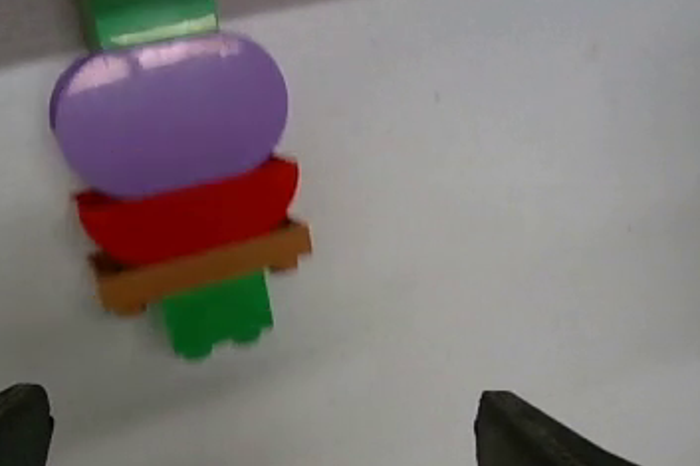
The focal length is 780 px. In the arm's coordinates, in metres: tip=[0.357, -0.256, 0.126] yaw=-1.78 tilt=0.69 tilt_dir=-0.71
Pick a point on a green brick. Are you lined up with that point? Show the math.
Green brick: at (145, 2)
Going straight down, the gripper lands at: (165, 301)
Error right in the picture ≈ -0.002 m
Error up in the picture ≈ 0.080 m
Picture right, in the arm's axes = (cos(yaw), sin(yaw)) = (cos(-1.78), sin(-1.78)) = (-0.208, -0.978)
Picture up, in the arm's axes = (-sin(yaw), cos(yaw)) = (0.978, -0.208)
Move = error right · picture right + error up · picture up = -0.002 · (-0.208, -0.978) + 0.080 · (0.978, -0.208) = (0.079, -0.015) m
Goal = tip + move = (0.357, -0.256) + (0.079, -0.015) = (0.436, -0.271) m
Length of the move = √(0.079² + (-0.015)²) = 0.080 m
Lined up (within 0.02 m)? 0.080 ≥ 0.02, so no
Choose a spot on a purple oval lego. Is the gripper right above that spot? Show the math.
Purple oval lego: at (175, 114)
Going straight down, the gripper lands at: (165, 301)
Error right in the picture ≈ 0.005 m
Error up in the picture ≈ 0.052 m
Picture right, in the arm's axes = (cos(yaw), sin(yaw)) = (cos(-1.78), sin(-1.78)) = (-0.208, -0.978)
Picture up, in the arm's axes = (-sin(yaw), cos(yaw)) = (0.978, -0.208)
Move = error right · picture right + error up · picture up = 0.005 · (-0.208, -0.978) + 0.052 · (0.978, -0.208) = (0.050, -0.016) m
Goal = tip + move = (0.357, -0.256) + (0.050, -0.016) = (0.407, -0.272) m
Length of the move = √(0.050² + (-0.016)²) = 0.052 m
Lined up (within 0.02 m)? 0.052 ≥ 0.02, so no
